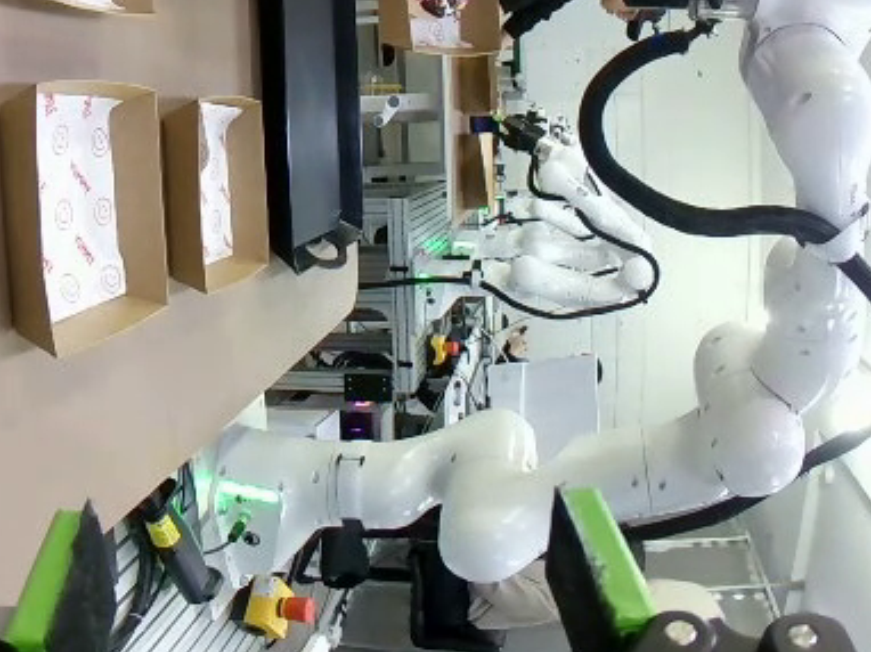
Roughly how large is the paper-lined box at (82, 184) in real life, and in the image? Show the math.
Physical size ≈ 15.5 cm
Edge pixels: (77, 80), (91, 344)
Apparent size = √((91 − 77)² + (344 − 80)²) = 264 px
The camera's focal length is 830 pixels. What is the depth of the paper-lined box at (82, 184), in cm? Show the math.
Distance = focal length × physical size ÷ apparent size = 830 × 15.5 ÷ 264 = 48.7 cm
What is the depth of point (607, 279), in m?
2.623
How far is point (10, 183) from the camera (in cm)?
41.8
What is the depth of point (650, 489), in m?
0.817
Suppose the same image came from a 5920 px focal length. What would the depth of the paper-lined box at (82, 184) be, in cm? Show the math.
Distance = focal length × physical size ÷ apparent size = 5920 × 15.5 ÷ 264 = 347.6 cm
